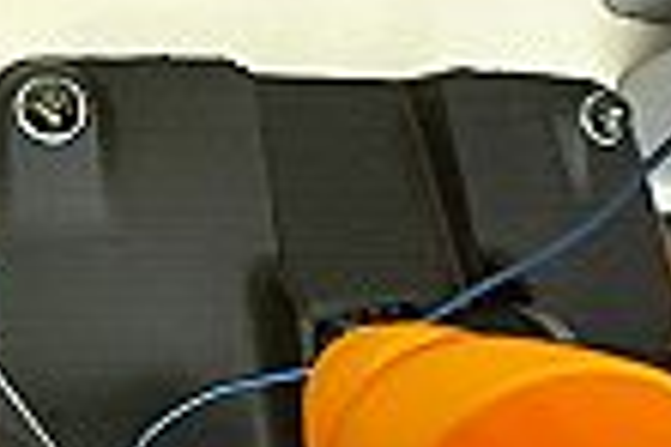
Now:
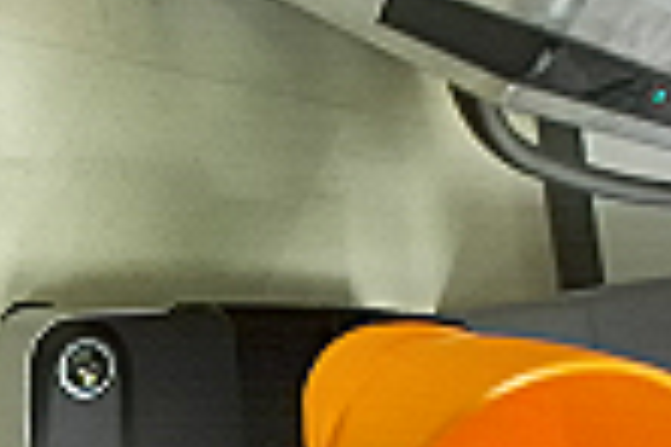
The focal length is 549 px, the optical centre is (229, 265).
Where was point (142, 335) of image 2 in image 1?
[126, 80]
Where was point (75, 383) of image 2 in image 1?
[34, 123]
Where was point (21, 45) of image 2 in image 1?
out of view
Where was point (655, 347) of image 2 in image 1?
out of view
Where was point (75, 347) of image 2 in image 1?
[36, 80]
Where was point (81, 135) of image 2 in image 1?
out of view
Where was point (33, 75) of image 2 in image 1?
out of view
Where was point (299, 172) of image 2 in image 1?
out of view
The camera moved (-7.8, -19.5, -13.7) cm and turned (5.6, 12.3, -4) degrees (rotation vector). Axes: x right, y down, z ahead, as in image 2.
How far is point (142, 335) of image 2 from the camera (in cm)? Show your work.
In image 1: (126, 80)
Lens distortion: small
With the camera's turn undone = (126, 80) rotated by (-5.6, -12.3, 4) degrees = (14, 117)
Shift in y = 117 - 335 = -218 px
Pixels from centre = 117 - 265 = -148 px
Depth = (focal length * move down - pixels from centre * move ahead) / shift = (549 * (-19.5) - (-148) * (-13.7)) / (-218) = (-10705.5 - 2027.6) / (-218) = -12733.1 / (-218) = 58.4 cm
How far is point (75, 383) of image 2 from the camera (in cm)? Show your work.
In image 1: (34, 123)
Lens distortion: small
With the camera's turn undone = (34, 123) rotated by (-5.6, -12.3, 4) degrees = (-96, 149)
Shift in y = 149 - 383 = -234 px
Pixels from centre = 149 - 265 = -116 px
Depth = (focal length * move down - pixels from centre * move ahead) / shift = (549 * (-19.5) - (-116) * (-13.7)) / (-234) = (-10705.5 - 1589.2) / (-234) = -12294.7 / (-234) = 52.5 cm
